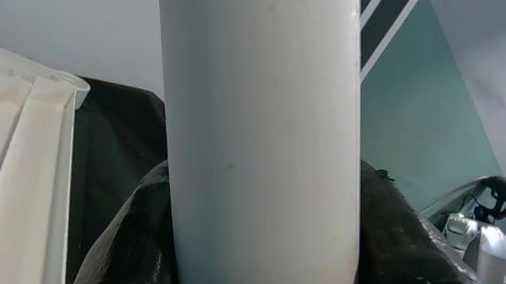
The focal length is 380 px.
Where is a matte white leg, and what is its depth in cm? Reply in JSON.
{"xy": [261, 142], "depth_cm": 5.5}
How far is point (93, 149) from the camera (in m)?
0.46
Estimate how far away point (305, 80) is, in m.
0.06
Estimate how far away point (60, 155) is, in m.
0.35
